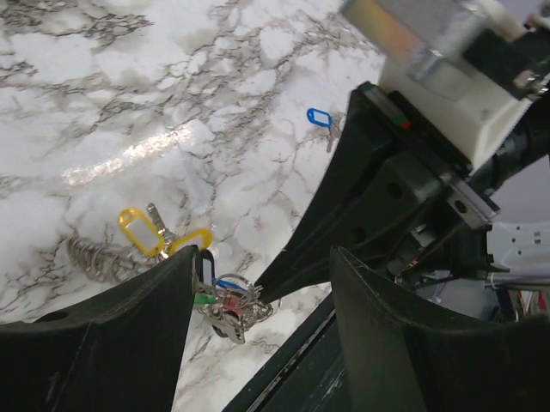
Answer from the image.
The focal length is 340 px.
From the camera's perspective, is 'to the left of the yellow tag seen at [136, 227]' a wrong description of where the blue tag seen at [320, 118] is?
yes
If you guide a person facing the camera toward the yellow tag seen at [136, 227] by clock directions, with 12 straight ahead, is it closer to 9 o'clock or 3 o'clock?
3 o'clock
